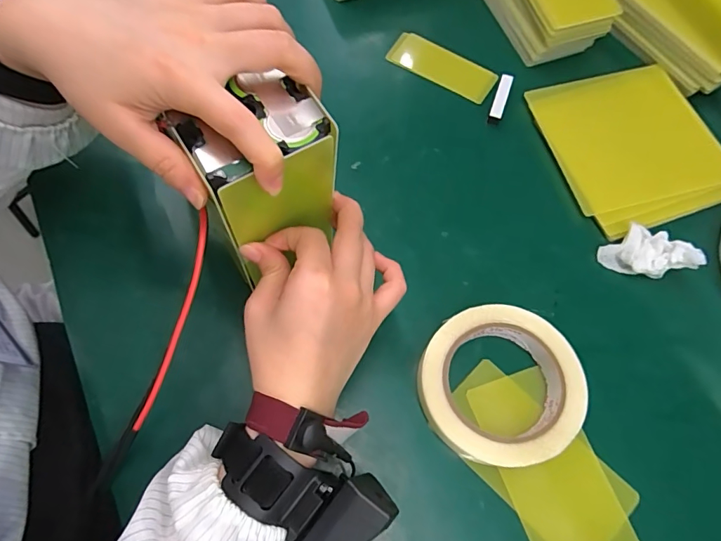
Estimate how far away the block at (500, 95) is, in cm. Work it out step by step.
Edge pixels: (508, 74), (492, 122)
Actual size ≈ 4.7 cm
Apparent size = √((508 − 492)² + (122 − 74)²) = 51 px
Focal length ≈ 450 px
Depth = focal length × actual size / apparent size = 450 × 4.7 / 51 = 41.5 cm
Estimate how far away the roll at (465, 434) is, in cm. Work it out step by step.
Edge pixels: (417, 385), (587, 385)
Actual size ≈ 12.2 cm
Apparent size = 587 − 417 = 170 px
Depth = focal length × actual size / apparent size = 450 × 12.2 / 170 = 32.3 cm
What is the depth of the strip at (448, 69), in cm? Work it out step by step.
Edge pixels: (394, 44), (491, 91)
Actual size ≈ 10.5 cm
Apparent size = √((491 − 394)² + (91 − 44)²) = 108 px
Depth = focal length × actual size / apparent size = 450 × 10.5 / 108 = 43.8 cm
